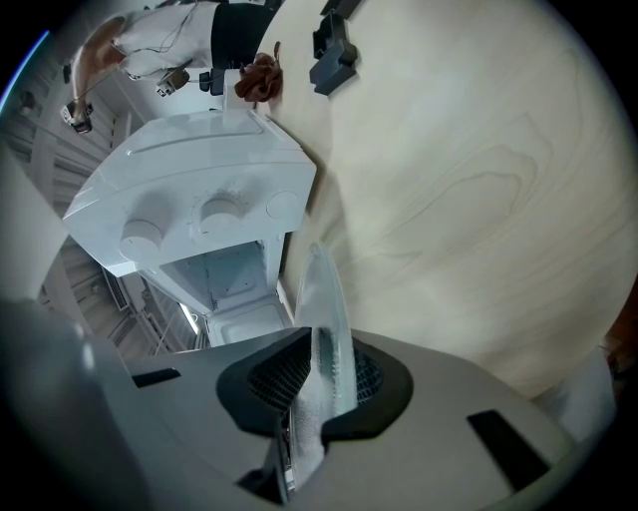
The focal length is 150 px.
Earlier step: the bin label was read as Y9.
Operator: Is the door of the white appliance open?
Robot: Yes, the white appliance's door is open.
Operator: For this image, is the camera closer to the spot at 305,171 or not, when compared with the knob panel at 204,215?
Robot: No
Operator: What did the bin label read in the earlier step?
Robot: The bin label read Y9.
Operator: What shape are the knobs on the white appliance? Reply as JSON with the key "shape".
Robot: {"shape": "round"}
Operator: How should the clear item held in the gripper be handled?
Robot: Gently, with a steady grip.
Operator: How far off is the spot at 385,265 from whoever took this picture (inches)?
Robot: 4.7 inches
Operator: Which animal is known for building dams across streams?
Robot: Beavers are known for building dams across streams.
